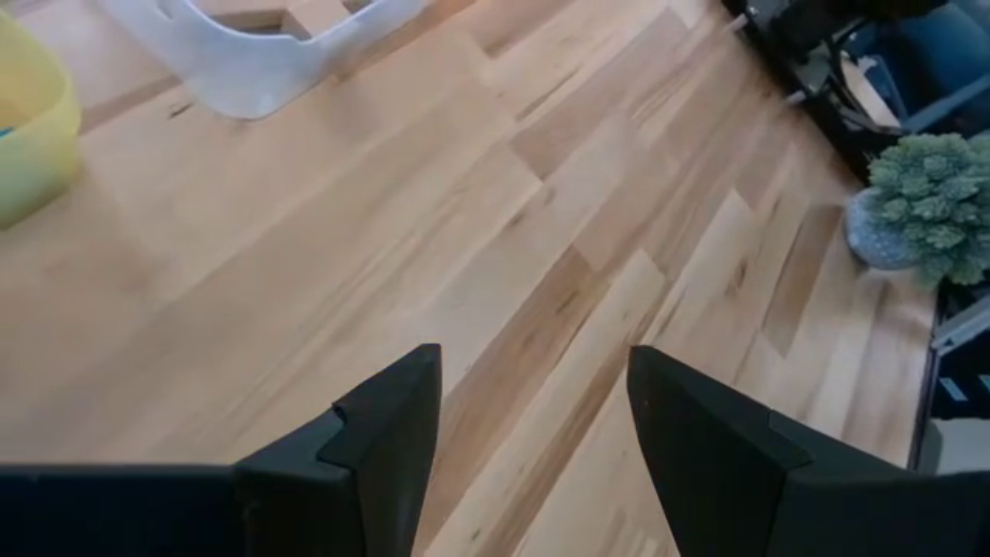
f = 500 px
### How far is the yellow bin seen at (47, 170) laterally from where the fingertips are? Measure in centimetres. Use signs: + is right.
-19.2

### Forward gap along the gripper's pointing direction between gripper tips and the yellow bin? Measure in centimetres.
10.5

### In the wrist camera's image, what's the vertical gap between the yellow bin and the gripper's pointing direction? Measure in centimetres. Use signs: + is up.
3.0

